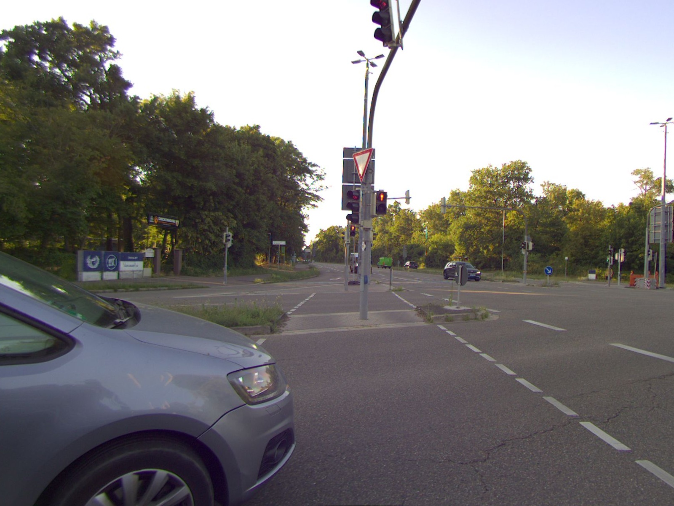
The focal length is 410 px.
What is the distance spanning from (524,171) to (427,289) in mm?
59921

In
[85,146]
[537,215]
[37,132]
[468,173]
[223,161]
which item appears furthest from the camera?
[468,173]

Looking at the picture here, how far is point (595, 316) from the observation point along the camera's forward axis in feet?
35.2

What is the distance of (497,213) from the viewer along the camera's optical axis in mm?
70831

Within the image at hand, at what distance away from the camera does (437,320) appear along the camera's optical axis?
32.3 ft

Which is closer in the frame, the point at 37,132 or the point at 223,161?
the point at 37,132

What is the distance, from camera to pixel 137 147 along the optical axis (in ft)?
100

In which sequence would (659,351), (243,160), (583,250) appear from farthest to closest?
1. (583,250)
2. (243,160)
3. (659,351)

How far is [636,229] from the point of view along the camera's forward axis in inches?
2010

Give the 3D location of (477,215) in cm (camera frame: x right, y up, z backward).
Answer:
(2455, 632, -7074)

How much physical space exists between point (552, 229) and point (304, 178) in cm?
4285

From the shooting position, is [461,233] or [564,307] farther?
[461,233]

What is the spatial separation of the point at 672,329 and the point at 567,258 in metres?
52.4

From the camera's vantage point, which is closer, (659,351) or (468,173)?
(659,351)

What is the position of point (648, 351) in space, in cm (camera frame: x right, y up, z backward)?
(523, -158, -662)

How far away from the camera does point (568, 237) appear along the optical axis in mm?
64009

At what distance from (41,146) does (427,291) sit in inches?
906

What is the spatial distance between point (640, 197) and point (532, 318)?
83.8 meters

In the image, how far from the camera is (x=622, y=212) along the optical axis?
53.5 m

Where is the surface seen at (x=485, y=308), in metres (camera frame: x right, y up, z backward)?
(4.44, -1.57, -12.07)

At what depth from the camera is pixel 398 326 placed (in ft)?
28.9

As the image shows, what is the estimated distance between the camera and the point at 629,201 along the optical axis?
62.8 metres

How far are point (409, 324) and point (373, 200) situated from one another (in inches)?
117
